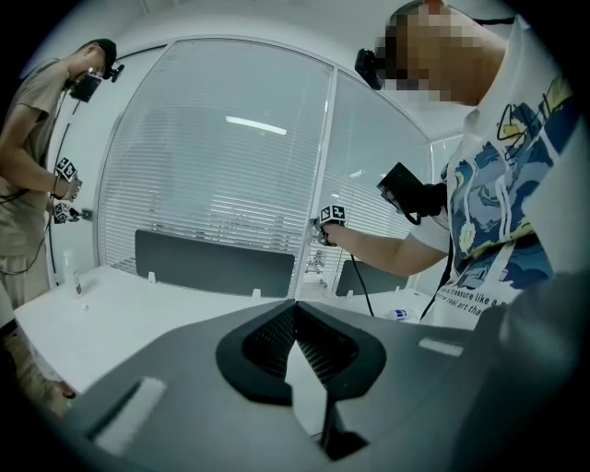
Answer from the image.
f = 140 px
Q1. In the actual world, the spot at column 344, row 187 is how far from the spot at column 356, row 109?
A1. Around 61.9 cm.

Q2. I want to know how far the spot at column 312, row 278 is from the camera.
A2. Around 75.8 cm.

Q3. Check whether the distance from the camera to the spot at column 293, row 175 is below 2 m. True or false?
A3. True.

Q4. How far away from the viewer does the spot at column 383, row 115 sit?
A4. Around 79.0 cm.

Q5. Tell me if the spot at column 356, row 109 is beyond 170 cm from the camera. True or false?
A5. False.

